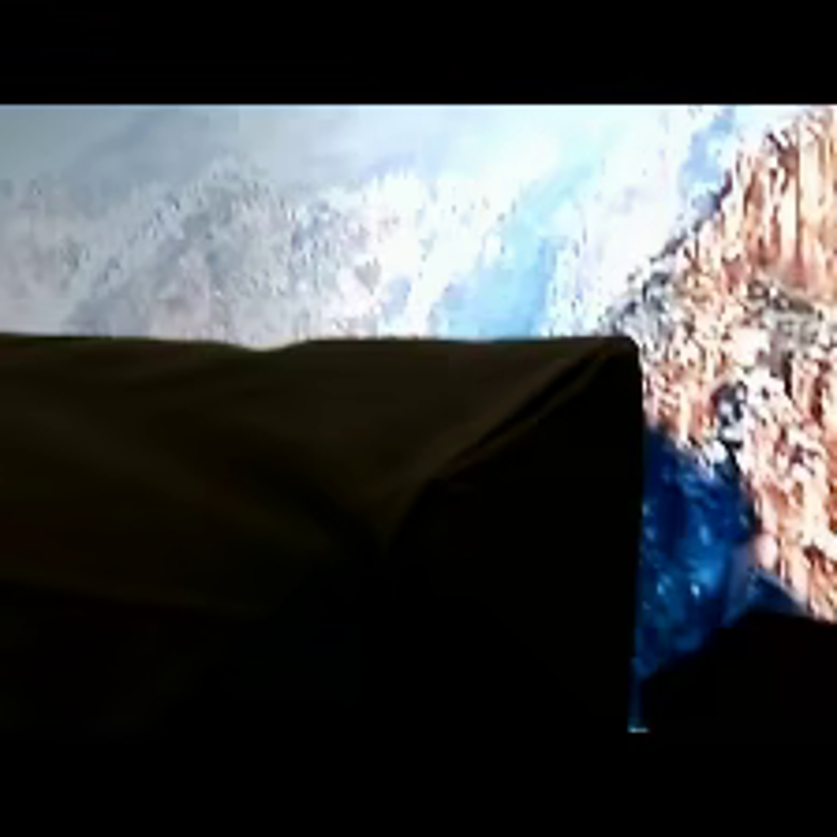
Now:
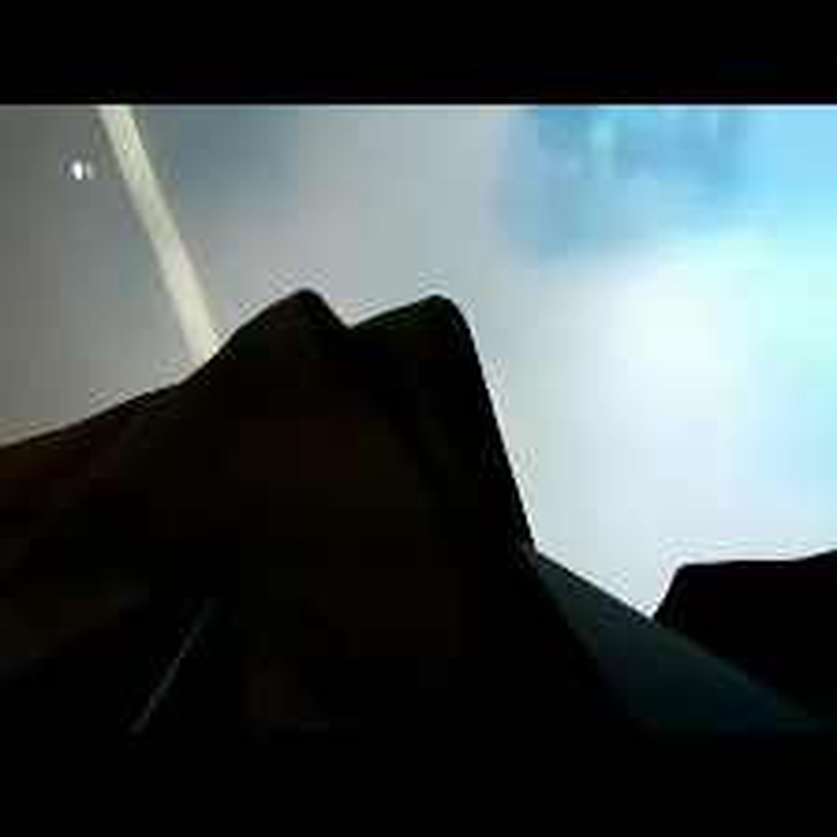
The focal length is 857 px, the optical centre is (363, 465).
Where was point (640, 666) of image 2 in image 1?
on the gripper
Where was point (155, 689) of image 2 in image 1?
on the gripper
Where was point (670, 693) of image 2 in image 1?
on the gripper
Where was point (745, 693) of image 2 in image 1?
on the gripper
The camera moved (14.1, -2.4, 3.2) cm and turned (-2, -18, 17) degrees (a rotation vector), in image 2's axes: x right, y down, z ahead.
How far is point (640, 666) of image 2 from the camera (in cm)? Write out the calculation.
In image 1: it moves with the camera, so can't triangulate
Depth by eye ≈ 11.4 cm
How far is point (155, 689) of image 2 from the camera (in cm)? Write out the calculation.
In image 1: it moves with the camera, so can't triangulate
Depth by eye ≈ 11.4 cm
